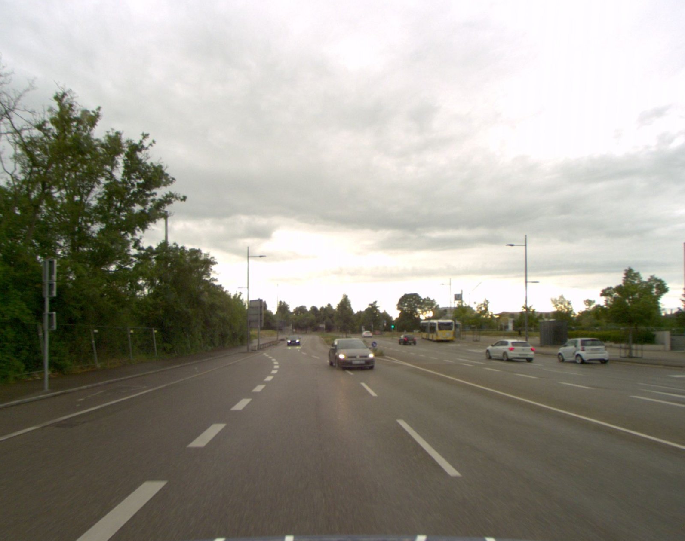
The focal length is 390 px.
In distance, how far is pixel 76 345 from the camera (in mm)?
15067

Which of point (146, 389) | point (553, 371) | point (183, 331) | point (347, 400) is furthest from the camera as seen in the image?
point (183, 331)

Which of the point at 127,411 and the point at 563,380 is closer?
the point at 127,411

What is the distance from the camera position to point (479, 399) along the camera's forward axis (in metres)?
9.87

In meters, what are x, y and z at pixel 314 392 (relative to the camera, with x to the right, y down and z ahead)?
(-0.85, 3.61, 11.18)

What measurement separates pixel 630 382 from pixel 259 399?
14.0m

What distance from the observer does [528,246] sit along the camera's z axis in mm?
38367

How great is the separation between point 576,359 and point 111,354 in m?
27.9

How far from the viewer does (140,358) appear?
20.6 meters

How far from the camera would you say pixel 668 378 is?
18.2 meters

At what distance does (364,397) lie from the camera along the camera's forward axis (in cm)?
1023

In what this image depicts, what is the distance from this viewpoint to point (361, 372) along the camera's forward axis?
1683cm

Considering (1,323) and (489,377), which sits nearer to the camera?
(1,323)

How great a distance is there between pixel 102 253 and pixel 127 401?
9106 millimetres

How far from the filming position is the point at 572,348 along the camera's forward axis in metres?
26.5

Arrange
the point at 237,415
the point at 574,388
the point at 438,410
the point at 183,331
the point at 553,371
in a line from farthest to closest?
1. the point at 183,331
2. the point at 553,371
3. the point at 574,388
4. the point at 438,410
5. the point at 237,415

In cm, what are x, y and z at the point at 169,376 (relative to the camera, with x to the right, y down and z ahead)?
(-746, 447, 1547)

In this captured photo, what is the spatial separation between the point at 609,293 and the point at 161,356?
95.2ft

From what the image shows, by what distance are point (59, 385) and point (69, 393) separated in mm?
2061

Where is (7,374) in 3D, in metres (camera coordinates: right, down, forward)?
(-10.84, 3.26, 10.93)

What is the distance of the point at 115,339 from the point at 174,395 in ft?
46.3

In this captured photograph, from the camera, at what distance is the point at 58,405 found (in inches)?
337

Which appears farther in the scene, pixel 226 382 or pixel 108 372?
pixel 108 372
